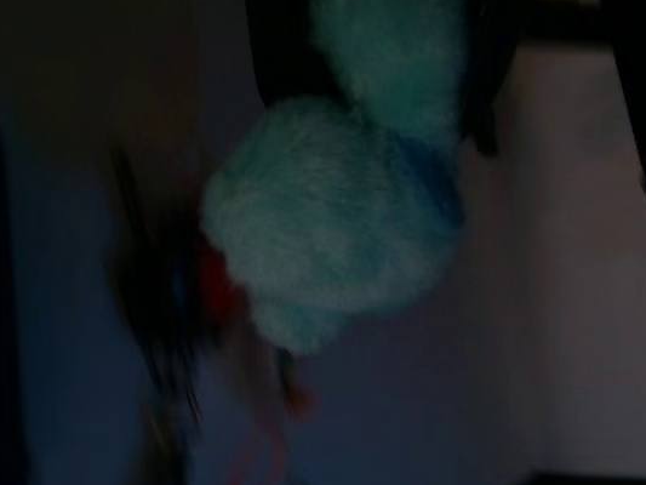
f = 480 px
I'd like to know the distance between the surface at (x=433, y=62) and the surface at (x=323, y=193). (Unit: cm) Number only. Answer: 2.3
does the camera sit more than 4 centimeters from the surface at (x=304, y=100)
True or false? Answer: True.
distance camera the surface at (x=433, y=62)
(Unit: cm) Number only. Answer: 6.4
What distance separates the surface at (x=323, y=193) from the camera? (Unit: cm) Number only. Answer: 7.1
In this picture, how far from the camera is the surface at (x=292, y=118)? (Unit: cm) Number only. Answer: 7.0
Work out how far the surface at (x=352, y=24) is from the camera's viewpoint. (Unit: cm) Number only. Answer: 6.6
